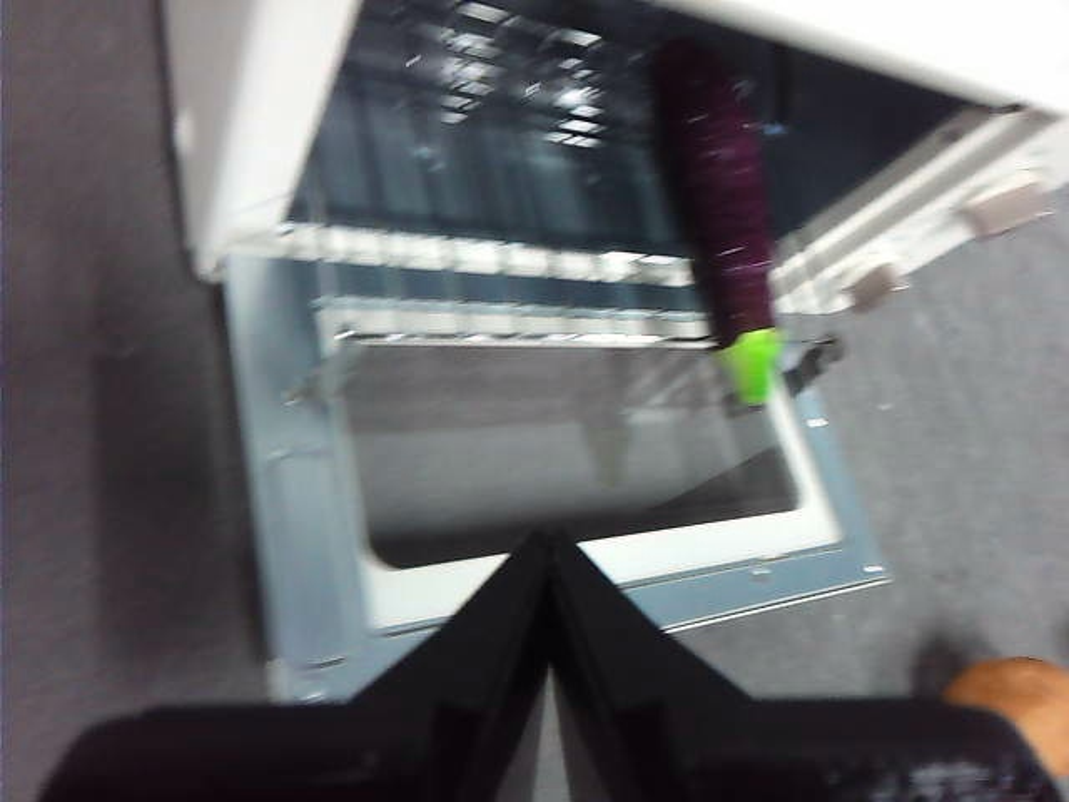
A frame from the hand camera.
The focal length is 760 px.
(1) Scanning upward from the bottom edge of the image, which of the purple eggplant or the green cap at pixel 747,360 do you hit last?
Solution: the purple eggplant
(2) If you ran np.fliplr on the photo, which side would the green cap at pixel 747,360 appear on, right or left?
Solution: left
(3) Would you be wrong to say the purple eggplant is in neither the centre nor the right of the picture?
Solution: yes
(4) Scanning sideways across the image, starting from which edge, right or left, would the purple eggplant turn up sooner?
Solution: right
